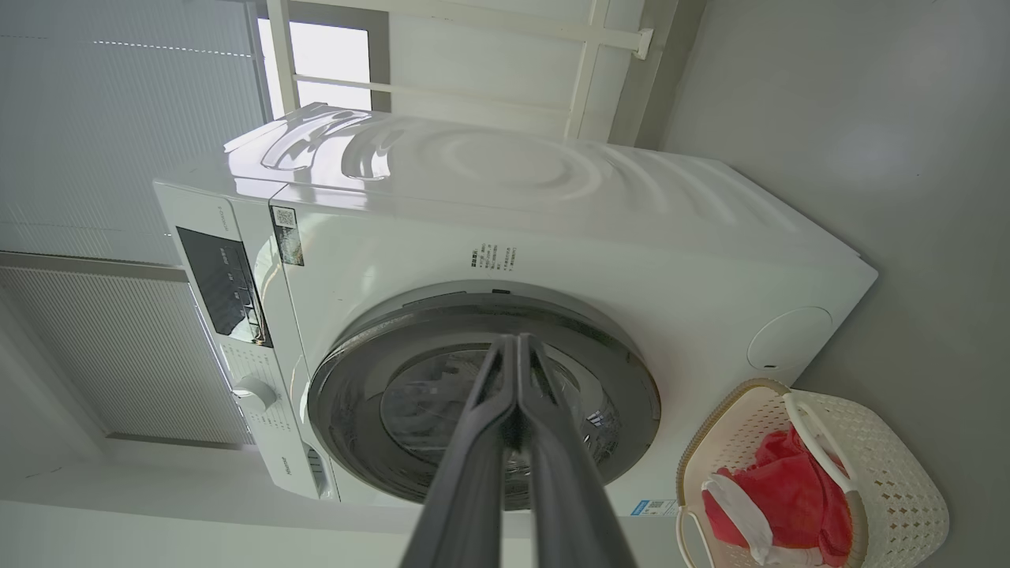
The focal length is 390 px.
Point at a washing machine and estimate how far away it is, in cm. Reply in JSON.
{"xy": [390, 237], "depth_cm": 41.9}
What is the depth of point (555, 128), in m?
1.303
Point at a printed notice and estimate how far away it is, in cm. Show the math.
Location: (492, 257)
Edges: (472, 253), (515, 260)
Size in pixels = sqrt((515 - 472)**2 + (260 - 253)**2) = 44 px
Physical size ~ 4.9 cm
Distance from the camera = focal length * physical size / size in pixels = 390 * 4.9 / 44 = 43.4 cm
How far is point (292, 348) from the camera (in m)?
0.513
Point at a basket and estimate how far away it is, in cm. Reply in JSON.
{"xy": [892, 495], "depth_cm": 34.1}
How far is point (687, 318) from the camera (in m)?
0.478
